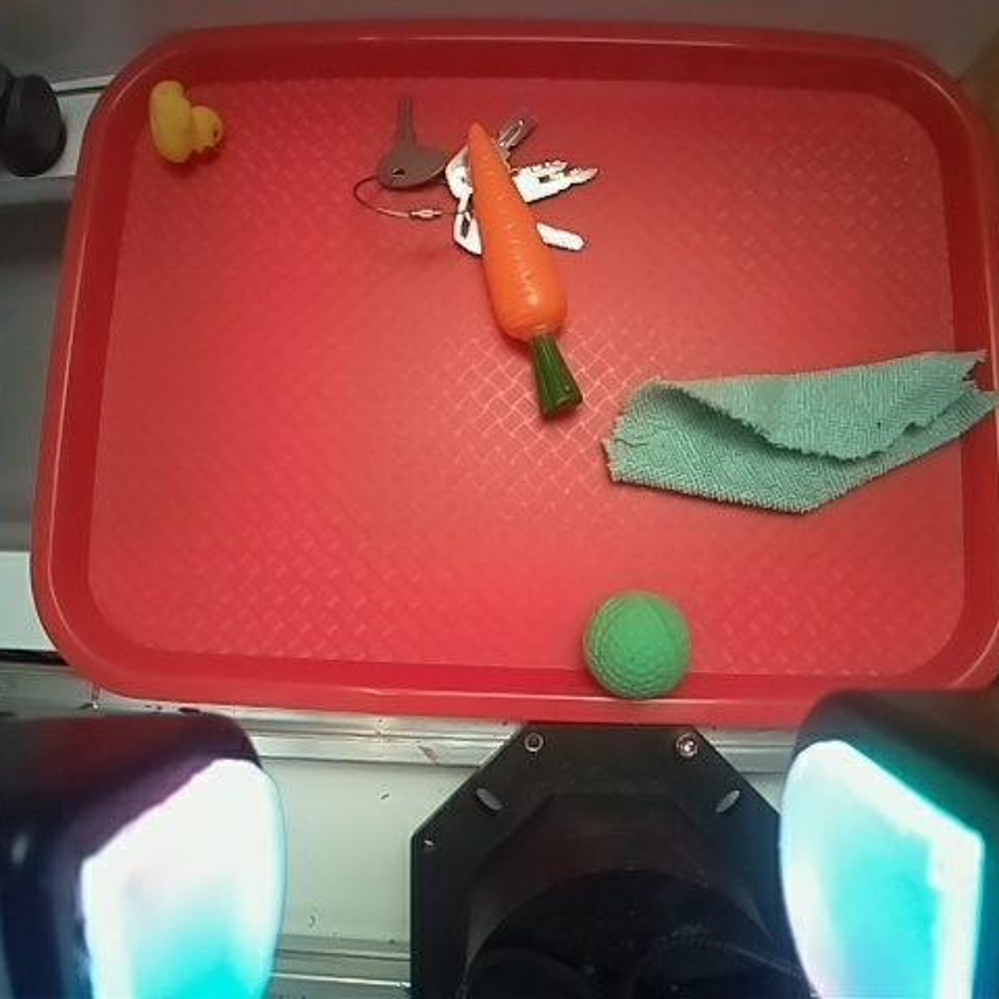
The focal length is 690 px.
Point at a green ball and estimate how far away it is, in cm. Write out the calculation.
Position in the image: (637, 644)
Opposite edges: (583, 645), (689, 645)
Apparent size = 689 - 583 = 106 px
True size ~ 4.0 cm
Depth = focal length * true size / apparent size = 690 * 4.0 / 106 = 26.0 cm
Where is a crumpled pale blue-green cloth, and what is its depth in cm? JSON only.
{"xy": [804, 433], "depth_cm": 27.9}
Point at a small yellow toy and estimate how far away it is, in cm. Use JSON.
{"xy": [182, 123], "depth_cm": 29.4}
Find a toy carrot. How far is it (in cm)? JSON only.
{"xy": [515, 263], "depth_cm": 28.0}
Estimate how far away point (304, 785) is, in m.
0.29
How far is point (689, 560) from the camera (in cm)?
28.7
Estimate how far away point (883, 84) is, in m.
0.30
